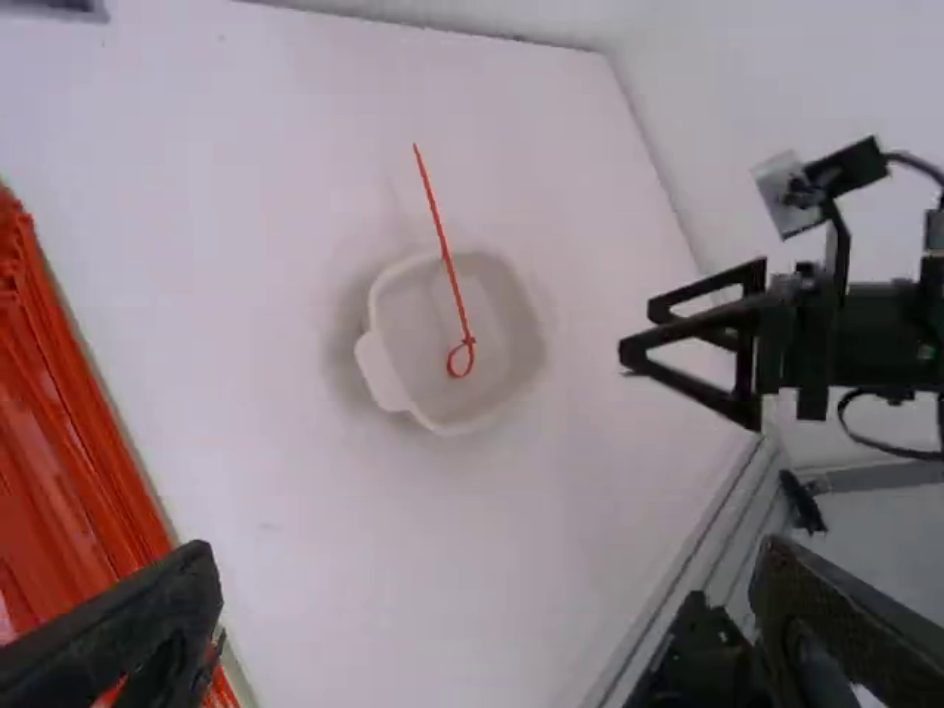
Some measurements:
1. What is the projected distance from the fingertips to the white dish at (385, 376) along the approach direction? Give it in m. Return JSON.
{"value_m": 0.292}
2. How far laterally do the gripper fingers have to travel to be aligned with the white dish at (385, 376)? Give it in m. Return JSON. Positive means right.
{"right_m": -0.071}
